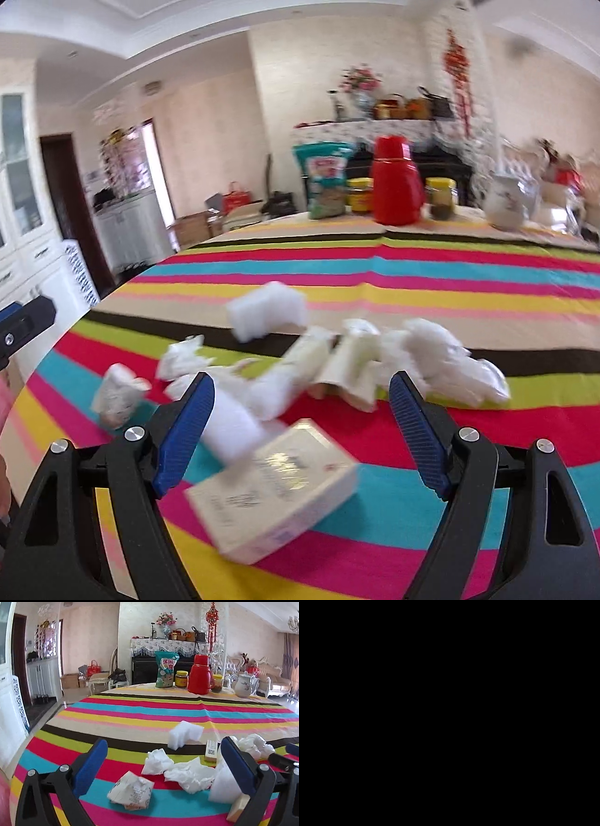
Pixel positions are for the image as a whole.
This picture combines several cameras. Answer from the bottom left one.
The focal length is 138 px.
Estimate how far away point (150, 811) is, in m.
0.178
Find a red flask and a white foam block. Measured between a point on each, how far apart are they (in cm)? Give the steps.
Red flask: pixel (200, 675), depth ≈ 76.8 cm
White foam block: pixel (184, 734), depth ≈ 35.1 cm
Gap in the image plane ≈ 28.1 cm
Depth gap = 76.8 - 35.1 = 41.7 cm
Total distance = sqrt(gap in the image plane^2 + depth gap^2) = sqrt(28.1^2 + 41.7^2) = 50.3 cm
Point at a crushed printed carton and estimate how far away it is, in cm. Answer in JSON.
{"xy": [131, 790], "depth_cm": 17.8}
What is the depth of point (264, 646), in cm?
340.9
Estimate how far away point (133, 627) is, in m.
2.401
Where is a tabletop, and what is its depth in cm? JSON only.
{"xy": [143, 710], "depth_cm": 56.3}
